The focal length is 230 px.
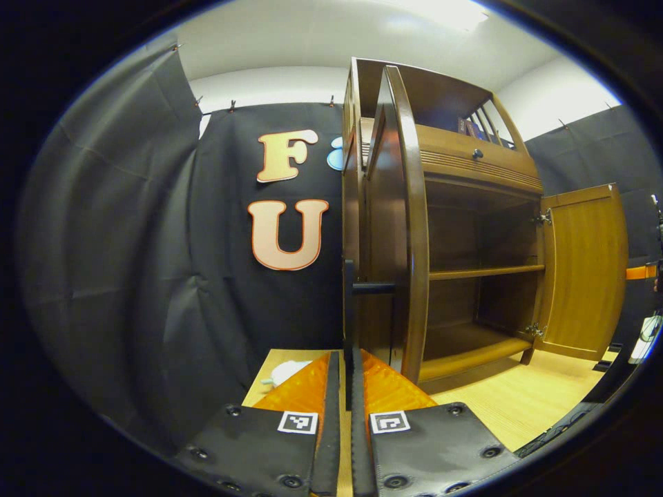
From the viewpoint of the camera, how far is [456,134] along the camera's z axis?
423mm

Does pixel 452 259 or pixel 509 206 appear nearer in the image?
pixel 509 206

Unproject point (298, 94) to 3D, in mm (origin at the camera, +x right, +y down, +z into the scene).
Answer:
(-216, -1053, 1020)

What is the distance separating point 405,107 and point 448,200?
0.549 meters

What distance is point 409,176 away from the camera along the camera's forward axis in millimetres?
133

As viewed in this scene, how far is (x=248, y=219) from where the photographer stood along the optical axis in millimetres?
877

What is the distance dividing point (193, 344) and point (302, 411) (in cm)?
87.7

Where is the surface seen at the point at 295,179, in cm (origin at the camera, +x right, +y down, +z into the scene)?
(-15.4, -32.9, 87.5)

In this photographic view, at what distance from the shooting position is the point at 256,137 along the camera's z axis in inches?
35.53

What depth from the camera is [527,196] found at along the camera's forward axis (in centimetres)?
42.5

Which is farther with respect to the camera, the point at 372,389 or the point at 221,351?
the point at 221,351

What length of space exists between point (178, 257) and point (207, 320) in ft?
1.033

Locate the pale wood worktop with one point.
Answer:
(525, 400)

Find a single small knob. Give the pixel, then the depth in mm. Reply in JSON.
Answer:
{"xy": [476, 154], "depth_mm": 398}

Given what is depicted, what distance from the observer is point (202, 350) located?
2.282 ft

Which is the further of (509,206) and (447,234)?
(447,234)

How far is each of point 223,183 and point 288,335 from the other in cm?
83.3

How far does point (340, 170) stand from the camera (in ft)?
2.939

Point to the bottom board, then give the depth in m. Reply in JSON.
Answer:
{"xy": [467, 345], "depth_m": 0.546}

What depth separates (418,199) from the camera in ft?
0.437
